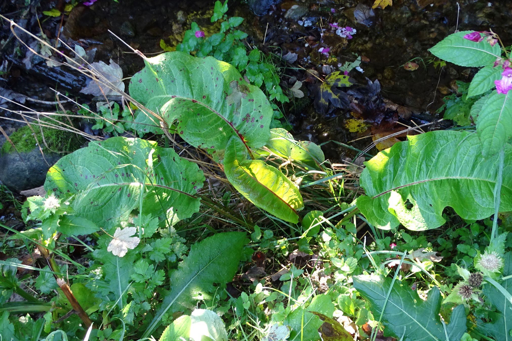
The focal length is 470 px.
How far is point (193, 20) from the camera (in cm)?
121.7
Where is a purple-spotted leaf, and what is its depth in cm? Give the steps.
Pixel: (201, 102)
Edges: (133, 77), (268, 126)
Apparent size = √((268 - 133)² + (126 - 77)²) = 144 px
True size ≈ 26.0 cm
Depth = focal length × true size / apparent size = 470 × 26.0 / 144 = 84.9 cm
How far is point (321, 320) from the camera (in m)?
0.69
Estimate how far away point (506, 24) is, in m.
1.08
